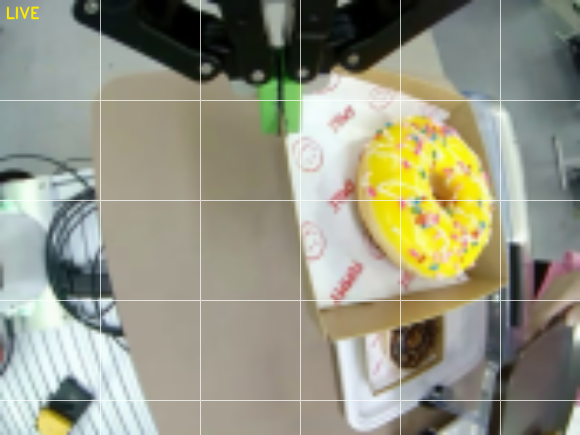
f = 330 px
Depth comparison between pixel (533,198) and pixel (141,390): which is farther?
pixel (533,198)
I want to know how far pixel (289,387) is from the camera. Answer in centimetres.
39.8
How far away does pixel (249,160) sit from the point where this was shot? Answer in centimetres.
39.4
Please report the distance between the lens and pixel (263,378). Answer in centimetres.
38.7
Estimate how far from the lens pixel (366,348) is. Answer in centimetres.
42.7
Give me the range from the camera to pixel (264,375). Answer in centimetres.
38.7
